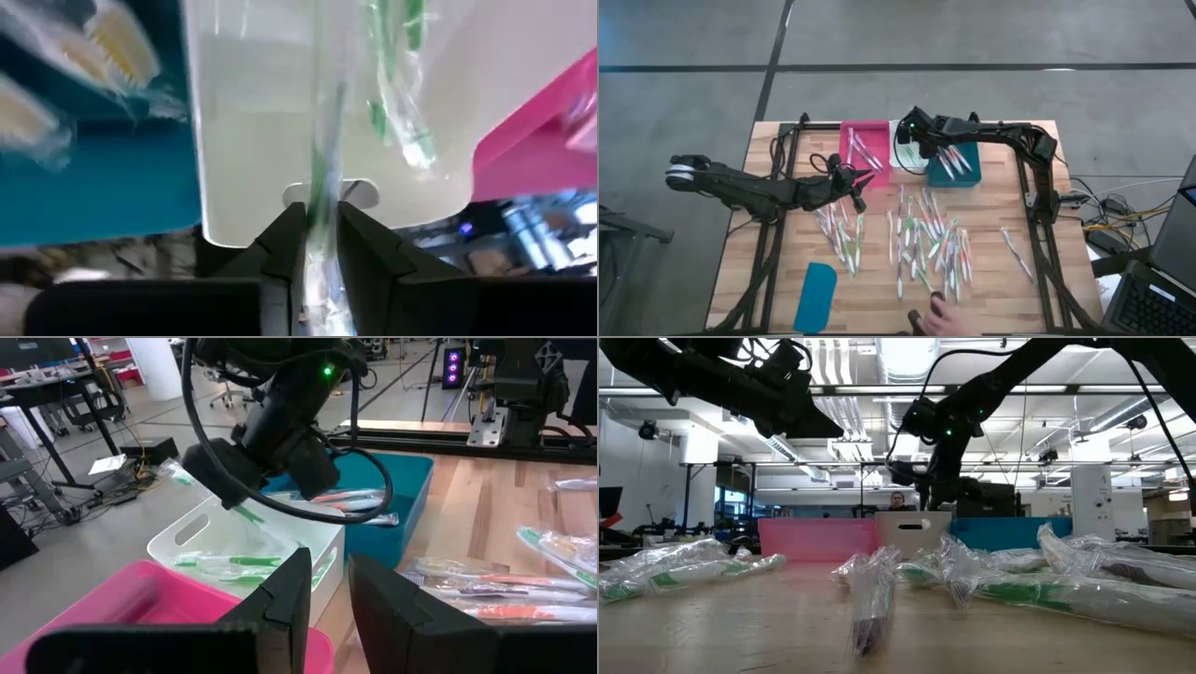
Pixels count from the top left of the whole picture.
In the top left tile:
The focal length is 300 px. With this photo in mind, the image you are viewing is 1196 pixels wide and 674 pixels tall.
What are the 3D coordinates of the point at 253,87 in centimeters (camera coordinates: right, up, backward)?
(-2.3, 4.2, -16.2)

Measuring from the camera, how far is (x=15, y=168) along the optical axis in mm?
143

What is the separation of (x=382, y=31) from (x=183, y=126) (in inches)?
4.43

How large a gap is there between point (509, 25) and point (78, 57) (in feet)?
0.566

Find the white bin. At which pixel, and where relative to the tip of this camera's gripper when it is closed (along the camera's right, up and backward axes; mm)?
(279,122), offset (-21, 45, -72)

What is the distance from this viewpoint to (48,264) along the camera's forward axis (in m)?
2.311

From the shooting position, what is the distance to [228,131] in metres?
0.155

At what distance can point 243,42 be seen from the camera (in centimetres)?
13.7

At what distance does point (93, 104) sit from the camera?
0.497 feet

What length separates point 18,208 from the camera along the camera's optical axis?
0.450 feet

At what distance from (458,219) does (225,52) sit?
336.1 cm

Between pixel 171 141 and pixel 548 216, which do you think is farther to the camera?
pixel 548 216

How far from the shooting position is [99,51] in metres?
0.112

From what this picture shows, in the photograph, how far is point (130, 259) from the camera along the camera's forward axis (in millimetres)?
2667

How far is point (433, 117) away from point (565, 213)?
13.112ft

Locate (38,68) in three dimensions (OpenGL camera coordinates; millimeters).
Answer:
(-109, 42, -127)

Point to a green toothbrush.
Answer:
[318, 202]

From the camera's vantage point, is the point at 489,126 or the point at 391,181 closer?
the point at 489,126

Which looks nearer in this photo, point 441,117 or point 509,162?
point 441,117
